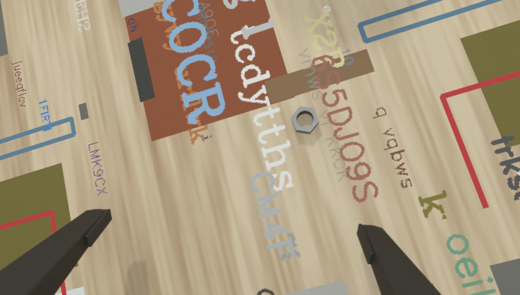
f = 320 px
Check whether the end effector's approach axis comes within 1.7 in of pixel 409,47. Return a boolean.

false

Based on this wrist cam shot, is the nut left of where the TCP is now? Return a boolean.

false

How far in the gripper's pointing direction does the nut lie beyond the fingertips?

approx. 1.2 in

